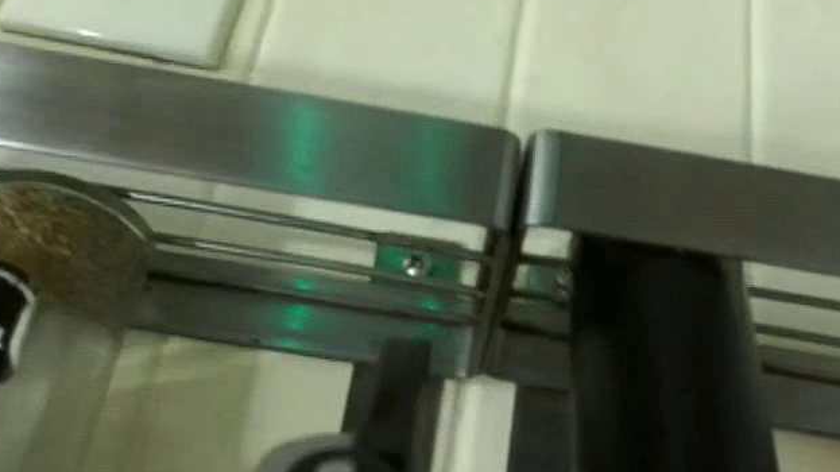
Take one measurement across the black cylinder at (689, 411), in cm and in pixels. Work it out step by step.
Physical span ≈ 3.6 cm
Opposite edges: (575, 416), (763, 409)
Span in pixels = √((763 - 575)² + (416 - 409)²) = 188 px
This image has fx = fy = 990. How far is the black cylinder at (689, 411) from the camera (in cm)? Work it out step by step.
Depth = focal length · physical span / span in pixels = 990 · 3.6 / 188 = 19.0 cm
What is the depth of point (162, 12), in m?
0.32
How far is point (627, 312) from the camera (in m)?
0.20
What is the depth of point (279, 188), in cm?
19.8
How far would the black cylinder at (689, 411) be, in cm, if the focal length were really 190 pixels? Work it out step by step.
Depth = focal length · physical span / span in pixels = 190 · 3.6 / 188 = 3.6 cm
